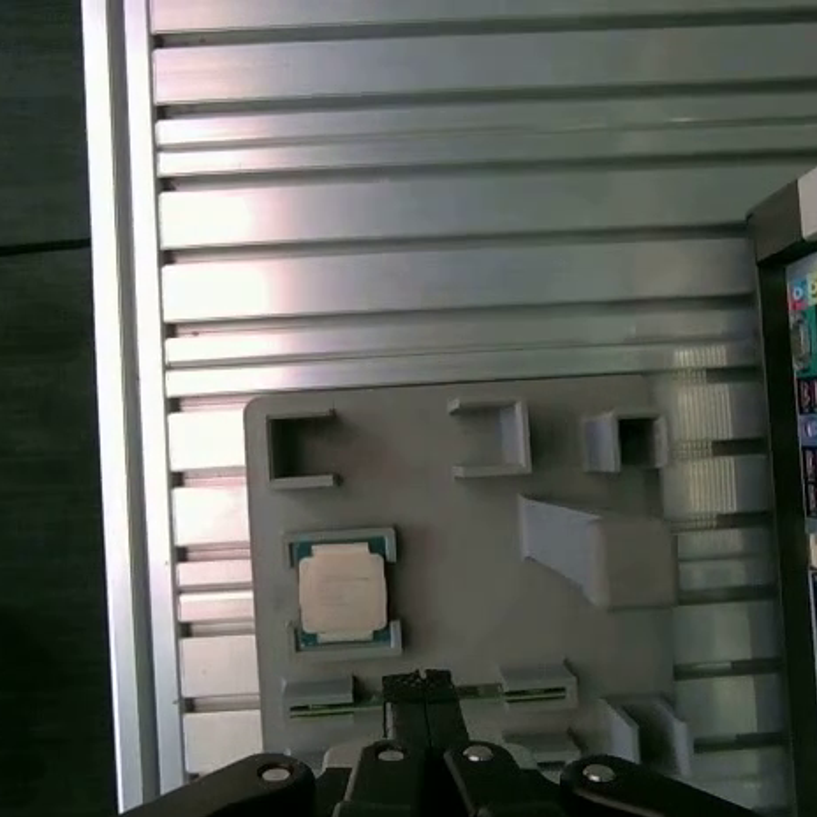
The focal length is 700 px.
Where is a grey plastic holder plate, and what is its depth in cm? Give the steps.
Pixel: (485, 615)
Edges: (451, 384), (468, 723)
Span in the image = sqrt((468 - 451)^2 + (723 - 384)^2) = 339 px
Real span: about 17.8 cm
Depth = focal length * real span / span in the image = 700 * 17.8 / 339 = 36.8 cm
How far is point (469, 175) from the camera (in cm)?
38.1
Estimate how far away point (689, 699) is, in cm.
37.3
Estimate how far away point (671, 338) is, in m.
0.380
